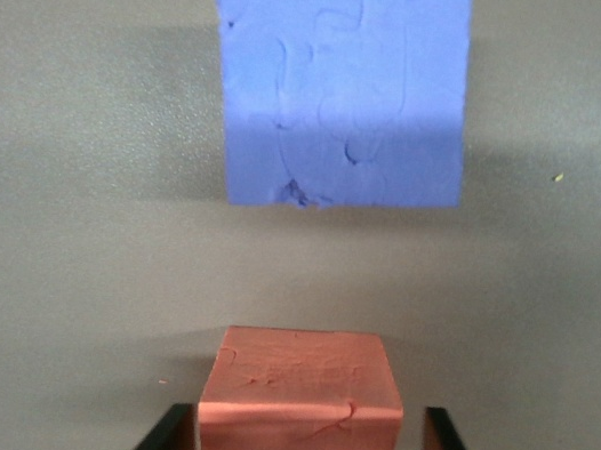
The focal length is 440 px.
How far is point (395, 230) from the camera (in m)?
0.18
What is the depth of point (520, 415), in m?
0.20
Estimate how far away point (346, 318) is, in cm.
18.4
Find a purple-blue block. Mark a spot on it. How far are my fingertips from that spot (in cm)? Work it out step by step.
Where the fingertips would meet: at (309, 437), depth ≈ 16.4 cm
Purple-blue block: at (345, 81), depth ≈ 10.7 cm
Ahead = object depth - fingertip depth = 10.7 - 16.4 = -5.7 cm
Right of the fingertips ≈ 1.2 cm
Down from the fingertips ≈ -10.8 cm
Distance = sqrt(ahead^2 + right^2 + down^2) = sqrt((-5.7)^2 + 1.2^2 + (-10.8)^2) = 12.3 cm
